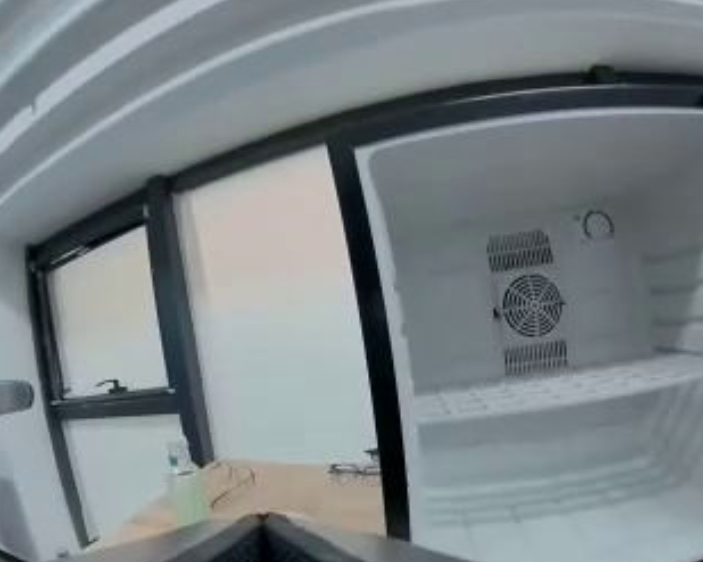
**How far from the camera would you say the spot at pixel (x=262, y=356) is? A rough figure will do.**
114 cm.

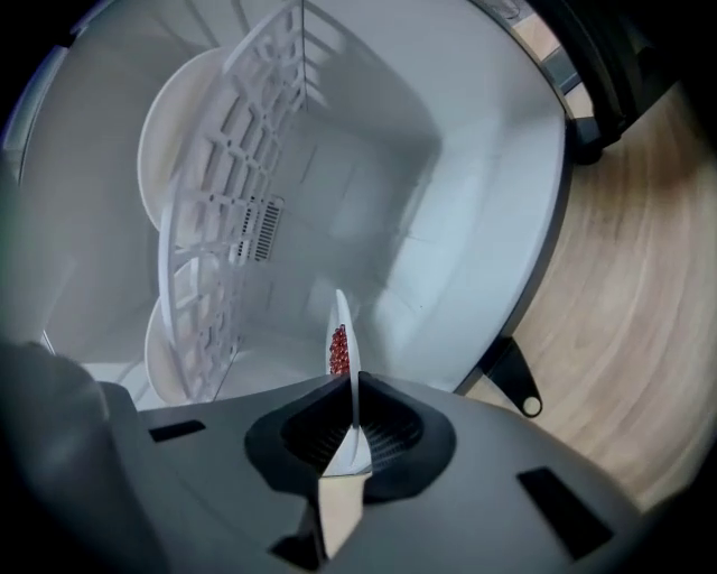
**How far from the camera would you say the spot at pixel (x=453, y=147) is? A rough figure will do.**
13 cm.

